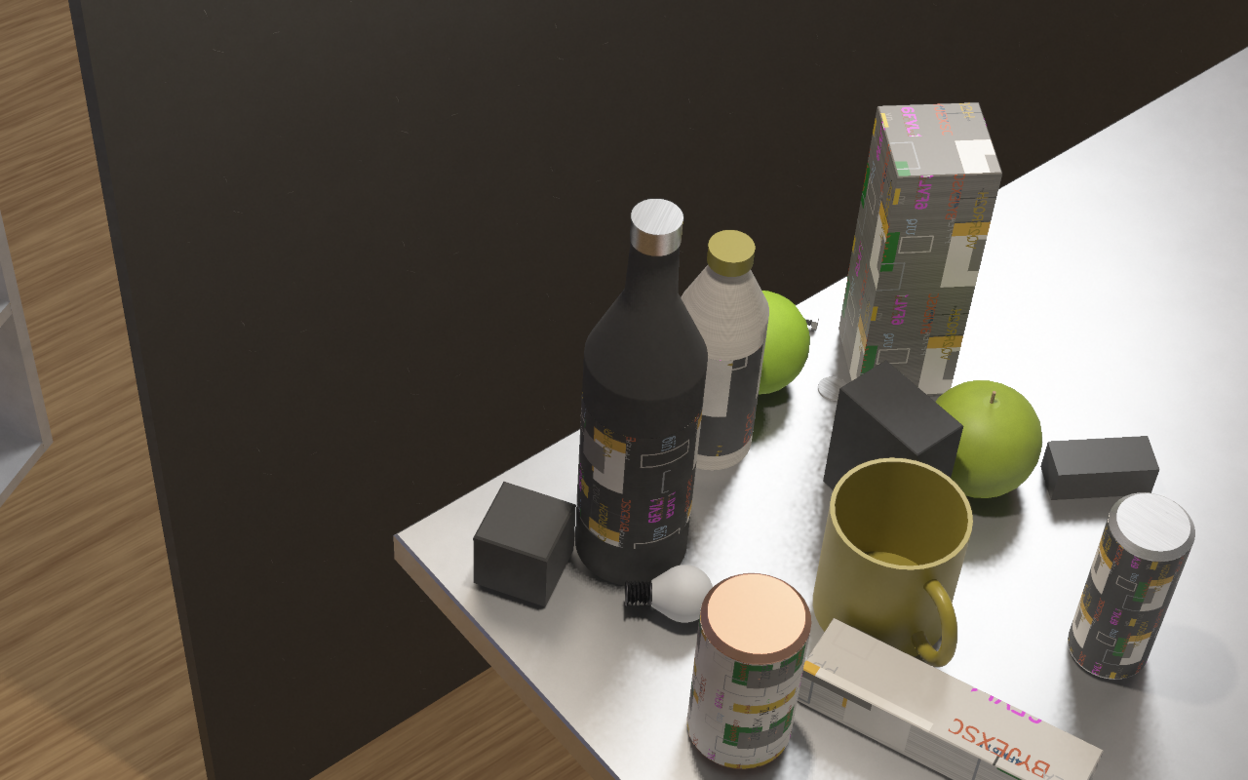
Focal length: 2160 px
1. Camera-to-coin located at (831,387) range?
156 cm
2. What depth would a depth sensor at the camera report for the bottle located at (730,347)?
141 cm
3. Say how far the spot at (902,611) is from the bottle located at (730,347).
20 cm
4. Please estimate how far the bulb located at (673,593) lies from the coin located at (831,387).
24 cm
